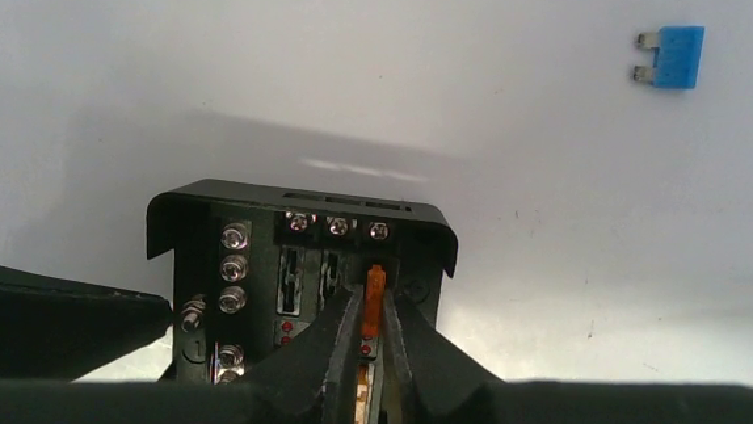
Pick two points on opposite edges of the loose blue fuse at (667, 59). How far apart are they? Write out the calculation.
Physical span: about 1.9 cm
Opposite edges: (664, 89), (671, 26)
Span in the image = sqrt((671 - 664)^2 + (89 - 26)^2) = 63 px
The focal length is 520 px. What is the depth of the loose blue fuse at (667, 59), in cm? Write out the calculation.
Depth = focal length * physical span / span in the image = 520 * 1.9 / 63 = 15.7 cm
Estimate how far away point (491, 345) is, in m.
0.186
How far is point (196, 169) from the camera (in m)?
0.173
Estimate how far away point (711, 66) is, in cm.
16.2
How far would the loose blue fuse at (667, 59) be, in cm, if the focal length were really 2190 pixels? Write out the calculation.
Depth = focal length * physical span / span in the image = 2190 * 1.9 / 63 = 66.0 cm
